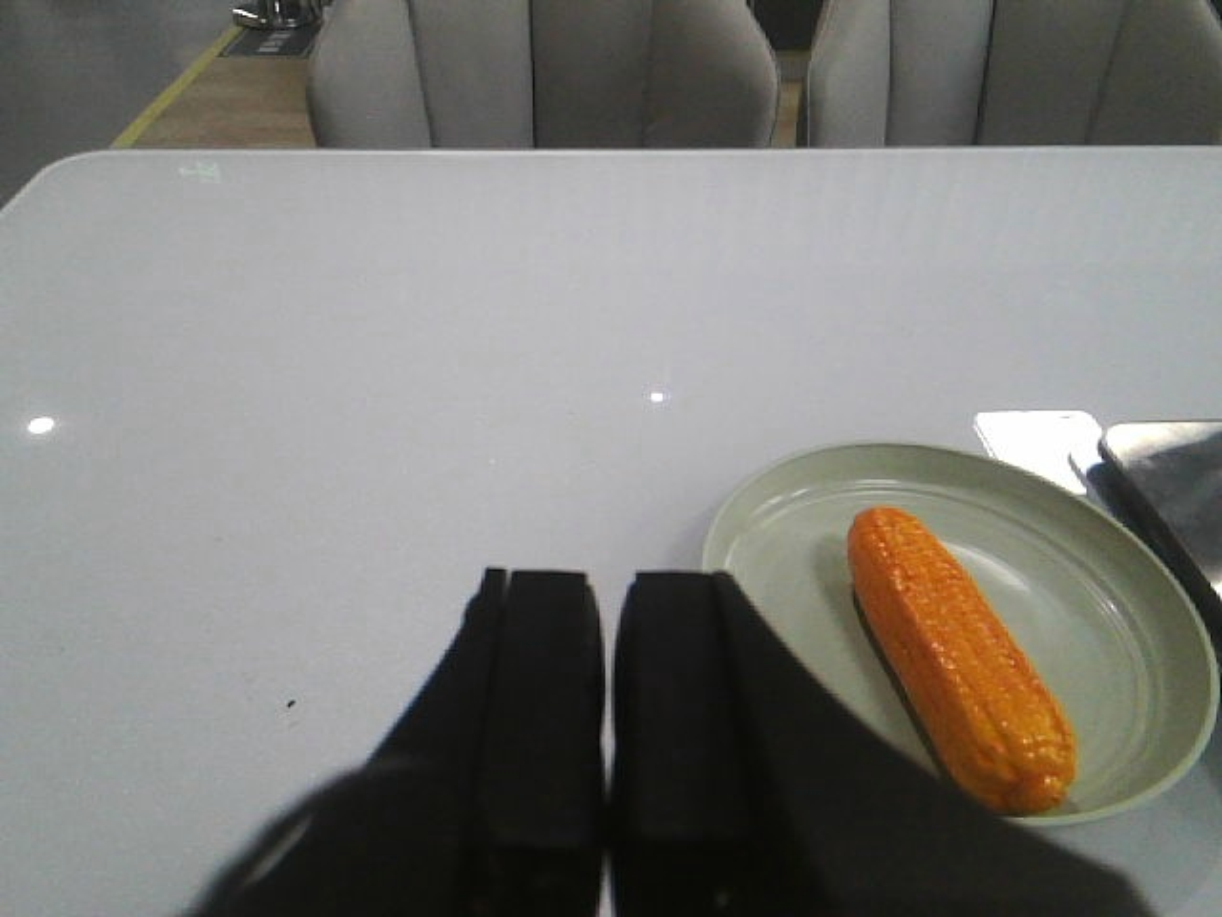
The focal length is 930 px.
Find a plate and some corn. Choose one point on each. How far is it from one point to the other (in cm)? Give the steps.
Plate: at (1110, 629), depth ≈ 39.1 cm
Corn: at (999, 730), depth ≈ 31.3 cm
Difference in the image plane ≈ 8.0 cm
Depth difference = 39.1 − 31.3 = 7.8 cm
Distance = √(difference in the image plane² + depth difference²) = √(8.0² + 7.8²) = 11.2 cm
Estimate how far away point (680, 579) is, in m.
0.108
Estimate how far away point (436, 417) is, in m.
0.517
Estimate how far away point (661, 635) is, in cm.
9.8
